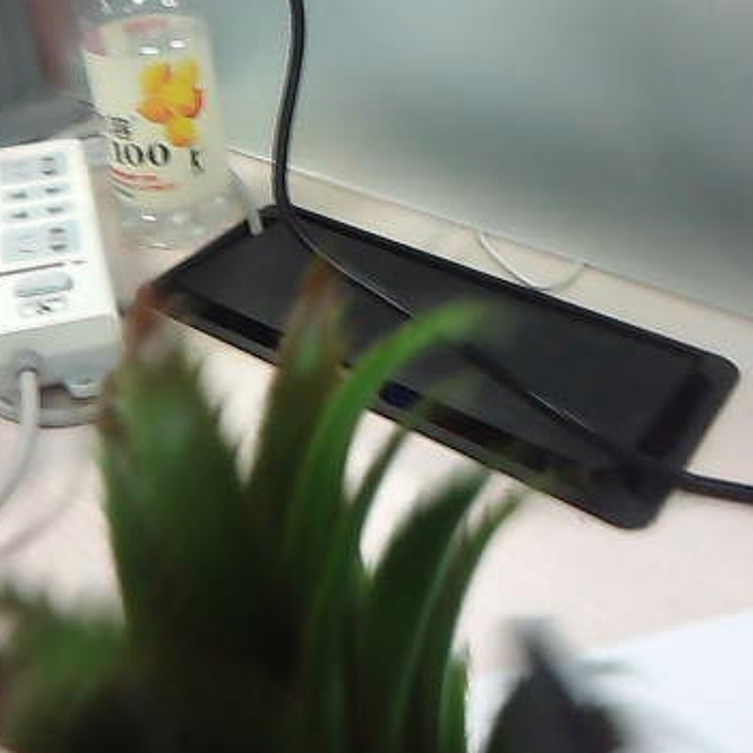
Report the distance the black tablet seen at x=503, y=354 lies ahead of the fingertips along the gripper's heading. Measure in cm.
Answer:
28.2 cm.
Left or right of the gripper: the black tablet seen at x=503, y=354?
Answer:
Right.
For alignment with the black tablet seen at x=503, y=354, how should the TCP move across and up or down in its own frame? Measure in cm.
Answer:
Right: 7.6 cm / down: 18.2 cm.
